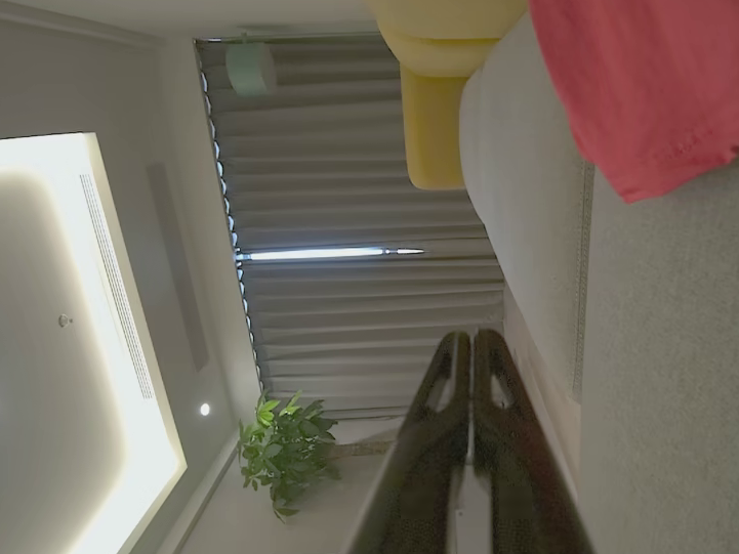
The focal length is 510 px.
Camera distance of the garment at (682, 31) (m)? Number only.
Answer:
0.135
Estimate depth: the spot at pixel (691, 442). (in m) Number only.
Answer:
0.196
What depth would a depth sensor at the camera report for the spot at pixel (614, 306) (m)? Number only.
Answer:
0.296
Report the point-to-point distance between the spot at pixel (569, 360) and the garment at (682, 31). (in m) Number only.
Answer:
0.517
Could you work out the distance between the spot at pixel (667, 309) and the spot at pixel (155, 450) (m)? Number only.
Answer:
3.902
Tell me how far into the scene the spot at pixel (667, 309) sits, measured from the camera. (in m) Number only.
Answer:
0.217
